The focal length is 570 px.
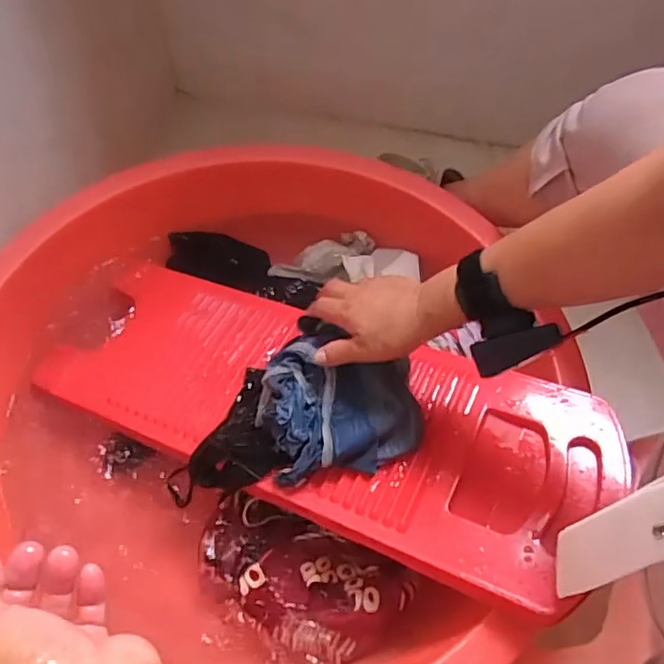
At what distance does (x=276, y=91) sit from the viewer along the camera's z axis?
103.8 cm

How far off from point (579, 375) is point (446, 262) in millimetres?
255

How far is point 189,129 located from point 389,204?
561 millimetres

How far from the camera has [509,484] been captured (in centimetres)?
52.6

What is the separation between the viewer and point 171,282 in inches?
29.49

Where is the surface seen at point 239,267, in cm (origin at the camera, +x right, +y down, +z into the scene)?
(-12.5, -8.6, 76.6)

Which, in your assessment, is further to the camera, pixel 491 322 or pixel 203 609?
pixel 203 609

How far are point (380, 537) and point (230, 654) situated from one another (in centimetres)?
20.0

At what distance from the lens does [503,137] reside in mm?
1000

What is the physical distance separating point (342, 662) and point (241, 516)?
0.562ft

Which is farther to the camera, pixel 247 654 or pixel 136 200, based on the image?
pixel 136 200

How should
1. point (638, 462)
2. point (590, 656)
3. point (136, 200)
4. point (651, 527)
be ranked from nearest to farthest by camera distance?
1. point (651, 527)
2. point (590, 656)
3. point (638, 462)
4. point (136, 200)

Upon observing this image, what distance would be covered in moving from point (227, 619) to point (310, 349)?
0.272 m

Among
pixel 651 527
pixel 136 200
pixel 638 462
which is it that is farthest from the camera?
pixel 136 200

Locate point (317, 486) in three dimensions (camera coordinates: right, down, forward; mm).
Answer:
(-14, 147, 544)

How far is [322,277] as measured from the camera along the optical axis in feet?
2.513

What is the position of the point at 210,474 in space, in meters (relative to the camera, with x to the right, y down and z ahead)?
(-0.123, 0.144, 0.576)

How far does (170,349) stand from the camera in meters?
0.685

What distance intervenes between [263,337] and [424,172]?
1.346ft

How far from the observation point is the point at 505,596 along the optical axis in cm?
46.1

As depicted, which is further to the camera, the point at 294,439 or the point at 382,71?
the point at 382,71

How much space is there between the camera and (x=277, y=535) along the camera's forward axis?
0.593 m

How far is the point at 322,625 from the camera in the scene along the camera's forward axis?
1.789ft
